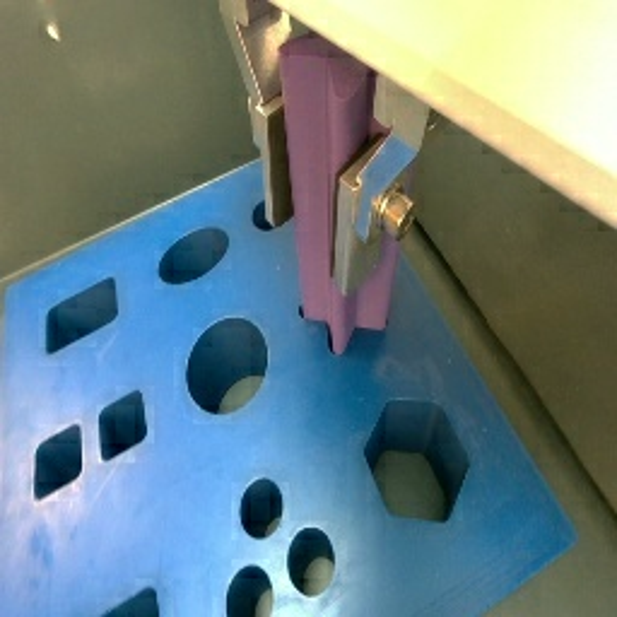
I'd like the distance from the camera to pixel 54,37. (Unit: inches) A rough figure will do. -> 11 inches
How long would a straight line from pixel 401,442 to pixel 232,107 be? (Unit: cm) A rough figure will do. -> 26 centimetres
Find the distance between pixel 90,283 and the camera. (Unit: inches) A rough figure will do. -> 9 inches
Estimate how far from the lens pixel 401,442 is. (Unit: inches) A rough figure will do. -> 8 inches
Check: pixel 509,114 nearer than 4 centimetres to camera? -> nope
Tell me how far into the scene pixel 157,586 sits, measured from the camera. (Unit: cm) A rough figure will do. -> 14 centimetres
